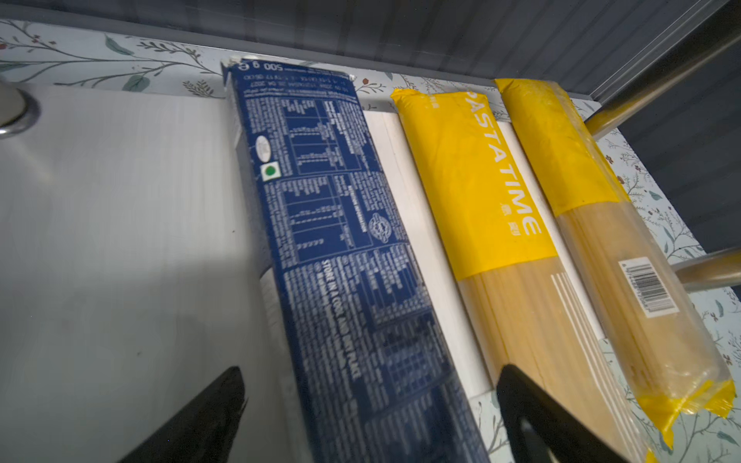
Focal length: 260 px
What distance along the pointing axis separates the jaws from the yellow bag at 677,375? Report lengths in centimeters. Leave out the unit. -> 4.6
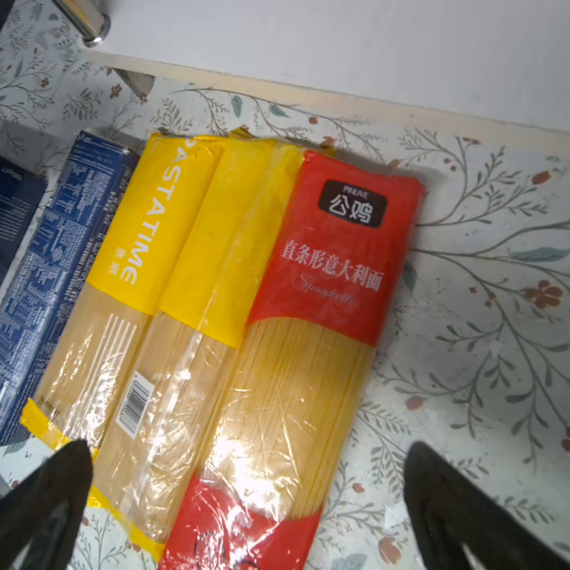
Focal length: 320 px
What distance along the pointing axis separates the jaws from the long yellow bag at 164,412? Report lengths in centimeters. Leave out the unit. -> 9.8
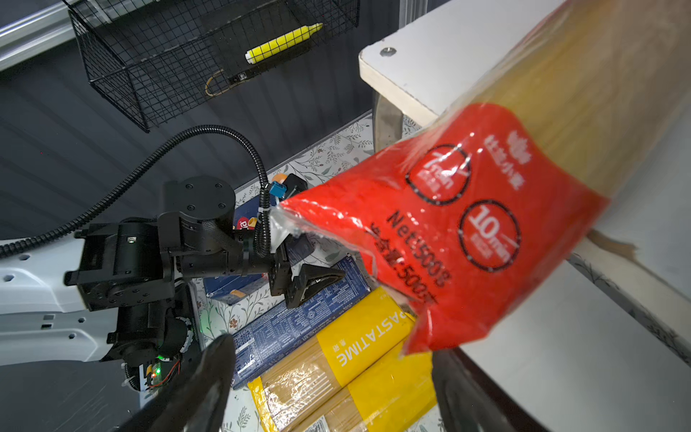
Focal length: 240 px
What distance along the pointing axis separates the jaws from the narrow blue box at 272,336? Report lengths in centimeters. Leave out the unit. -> 21.1
